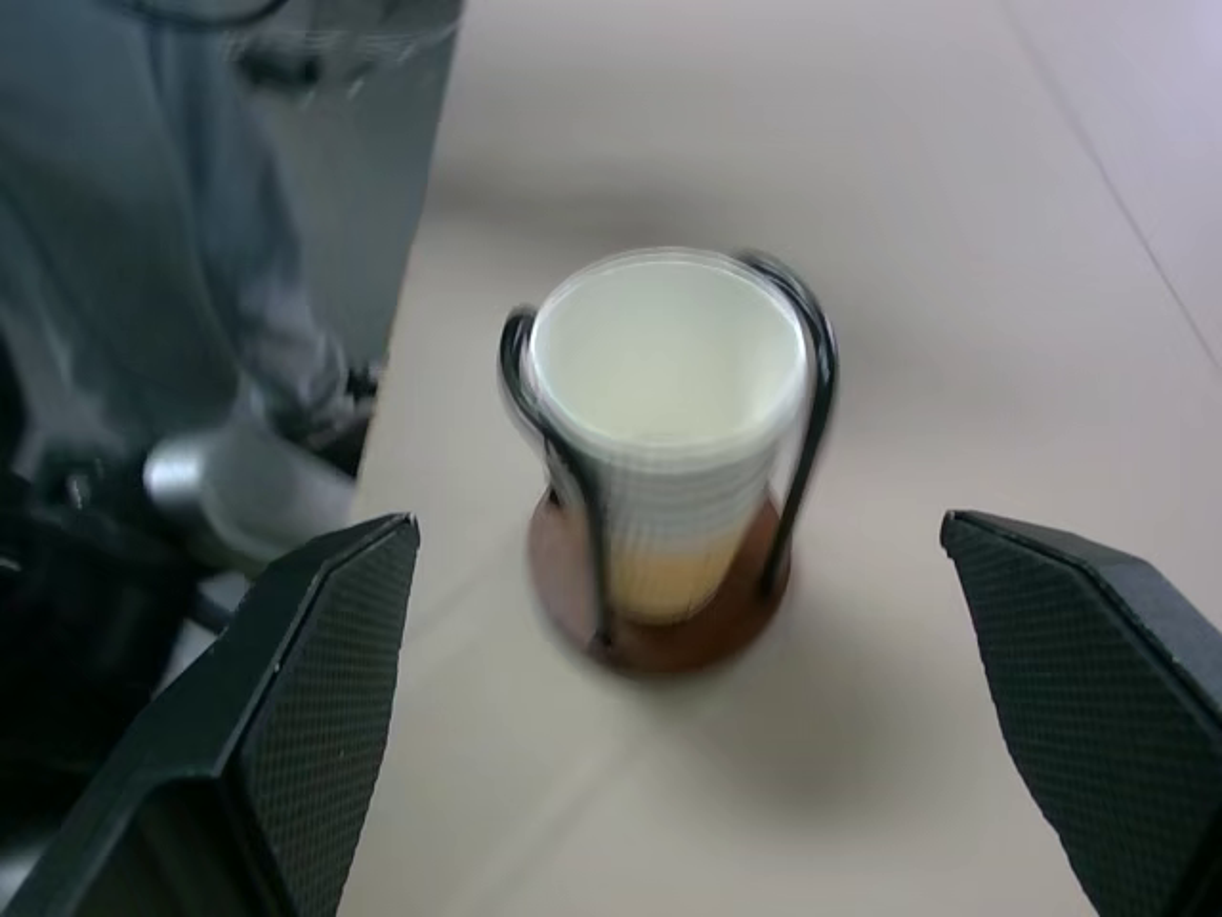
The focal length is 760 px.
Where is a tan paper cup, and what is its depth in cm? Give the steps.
Position in the image: (669, 354)
Endpoints: (629, 253), (736, 547)
Apparent size = √((736 - 629)² + (547 - 253)²) = 313 px
True size ≈ 10.1 cm
Depth = focal length · true size / apparent size = 760 · 10.1 / 313 = 24.5 cm
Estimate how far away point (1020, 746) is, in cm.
8.6
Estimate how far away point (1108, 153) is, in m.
0.454
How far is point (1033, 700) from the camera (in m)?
0.083
